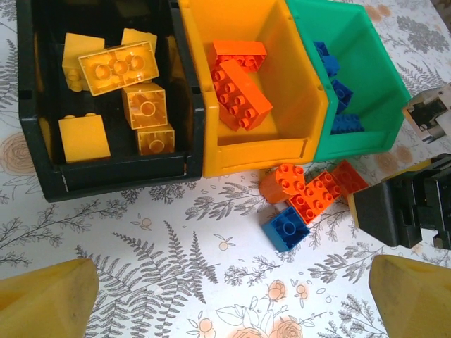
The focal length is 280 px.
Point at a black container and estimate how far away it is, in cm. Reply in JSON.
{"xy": [44, 20], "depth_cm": 23.0}
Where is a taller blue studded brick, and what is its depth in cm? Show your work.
Position in the image: (285, 230)
Edges: (271, 241), (302, 219)
Size in pixels = √((302 − 271)² + (241 − 219)²) = 38 px
True size ≈ 3.7 cm
Depth = focal length × true size / size in pixels = 280 × 3.7 / 38 = 27.3 cm
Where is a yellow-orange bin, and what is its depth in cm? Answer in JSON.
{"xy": [206, 15], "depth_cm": 28.2}
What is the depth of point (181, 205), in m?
0.257
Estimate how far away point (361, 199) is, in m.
0.257
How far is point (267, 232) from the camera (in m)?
0.265
